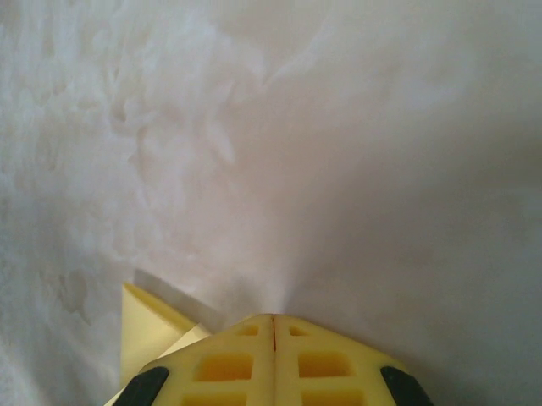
> Point (x=63, y=36) — depth? Answer in a sentence.
Its depth is about 18.3 cm.
> Point (x=369, y=298) and point (x=63, y=36): distance? Answer in a sentence.
That's roughly 20.9 cm.
> Of point (x=369, y=298) and point (x=94, y=240), which sits deeper in the scene? Answer in a sentence.
Point (x=94, y=240) is the more distant one.
> Using depth, how far is point (x=94, y=240) from point (x=372, y=58)? Tell me briefly.
15.5 cm or so.
> Length of the straight line joining point (x=440, y=337) and point (x=246, y=363)? Answer in a sentence.
I'd say 4.1 cm.
> Figure out whether point (x=372, y=58) or point (x=153, y=79) is nearer the camera. Answer in a sentence.
Point (x=372, y=58) is nearer the lens.
> depth from camera for point (x=440, y=337)
Tell me briefly.
Roughly 6.9 cm.
